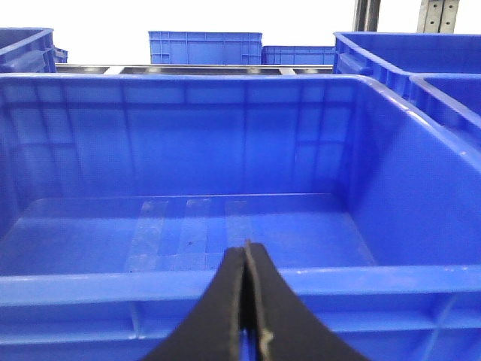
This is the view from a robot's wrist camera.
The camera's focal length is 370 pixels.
How far apart sideways are the gripper tips and the empty crate @ [113, 286], and in what direction?
Left: 5.2 cm.
How far should I advance the hand so its fingertips are level with the empty crate @ [113, 286]?
About 2.4 cm.
In the tool frame, what's the up-or-down component of the offset to the empty crate @ [113, 286] from the tool axis?
Down: 2.3 cm.
